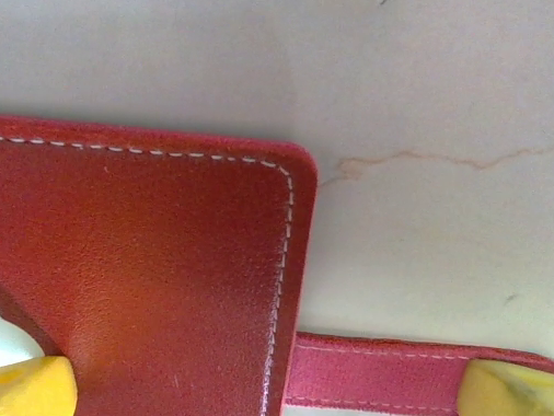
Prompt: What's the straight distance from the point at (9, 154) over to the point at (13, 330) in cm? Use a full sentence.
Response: From the point at (9, 154) to the point at (13, 330) it is 4.0 centimeters.

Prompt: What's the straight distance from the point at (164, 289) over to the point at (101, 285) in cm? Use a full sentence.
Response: From the point at (164, 289) to the point at (101, 285) it is 1.2 centimeters.

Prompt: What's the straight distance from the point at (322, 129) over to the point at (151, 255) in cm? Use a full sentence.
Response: From the point at (322, 129) to the point at (151, 255) it is 3.7 centimeters.

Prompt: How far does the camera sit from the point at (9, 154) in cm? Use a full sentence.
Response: The depth of the point at (9, 154) is 6.7 centimeters.

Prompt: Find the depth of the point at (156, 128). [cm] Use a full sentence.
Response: The z-distance from the camera to the point at (156, 128) is 6.6 centimeters.

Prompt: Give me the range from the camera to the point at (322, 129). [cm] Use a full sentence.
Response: The distance between the lens and the point at (322, 129) is 6.6 centimeters.

